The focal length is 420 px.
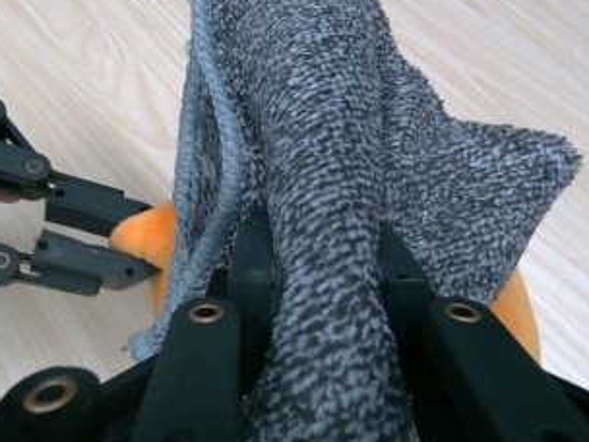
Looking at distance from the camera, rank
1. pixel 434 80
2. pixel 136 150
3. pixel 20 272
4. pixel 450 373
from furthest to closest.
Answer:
pixel 434 80
pixel 136 150
pixel 20 272
pixel 450 373

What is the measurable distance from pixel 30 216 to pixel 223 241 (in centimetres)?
19.0

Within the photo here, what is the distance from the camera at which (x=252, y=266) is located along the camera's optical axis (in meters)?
0.079

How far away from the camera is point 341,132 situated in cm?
8.8

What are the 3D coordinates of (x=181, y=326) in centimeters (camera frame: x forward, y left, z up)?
(6.7, 1.8, -1.7)

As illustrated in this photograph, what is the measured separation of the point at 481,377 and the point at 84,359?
0.197 m

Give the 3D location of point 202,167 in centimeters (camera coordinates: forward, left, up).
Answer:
(10.2, 2.3, 1.3)

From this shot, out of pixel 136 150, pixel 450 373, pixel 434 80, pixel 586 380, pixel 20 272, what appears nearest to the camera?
pixel 450 373

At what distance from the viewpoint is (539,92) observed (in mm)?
291

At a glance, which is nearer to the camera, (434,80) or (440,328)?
(440,328)

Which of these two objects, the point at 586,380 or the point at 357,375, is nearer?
the point at 357,375

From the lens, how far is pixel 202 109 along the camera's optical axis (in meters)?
0.106

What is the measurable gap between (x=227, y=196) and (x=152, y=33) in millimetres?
252

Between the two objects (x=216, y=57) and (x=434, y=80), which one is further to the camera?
(x=434, y=80)

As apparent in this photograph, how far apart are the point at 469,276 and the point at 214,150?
7.3cm

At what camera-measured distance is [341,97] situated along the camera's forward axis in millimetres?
91

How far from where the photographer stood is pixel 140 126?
10.23 inches

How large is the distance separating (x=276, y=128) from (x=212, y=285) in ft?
0.119

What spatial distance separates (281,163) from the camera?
88 mm

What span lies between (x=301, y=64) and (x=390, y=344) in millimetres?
62

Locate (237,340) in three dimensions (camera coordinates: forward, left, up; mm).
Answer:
(64, 9, -18)

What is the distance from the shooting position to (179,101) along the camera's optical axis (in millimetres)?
270

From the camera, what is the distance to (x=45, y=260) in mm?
123
